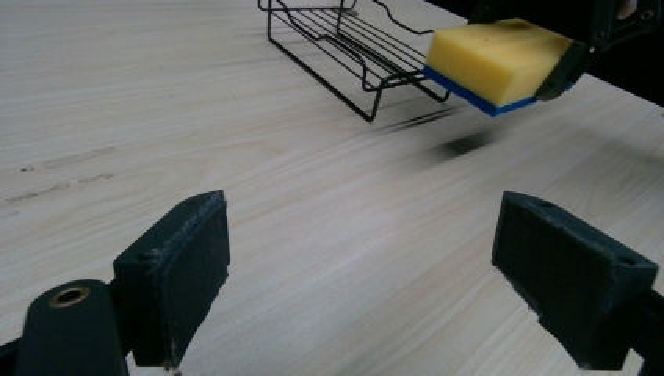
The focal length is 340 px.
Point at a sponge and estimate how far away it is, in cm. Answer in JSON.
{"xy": [492, 60], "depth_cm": 21.1}
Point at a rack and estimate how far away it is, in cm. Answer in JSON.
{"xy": [376, 57], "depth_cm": 42.1}
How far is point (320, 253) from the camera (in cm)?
20.2
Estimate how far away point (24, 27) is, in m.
0.335
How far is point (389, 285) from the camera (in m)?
0.194
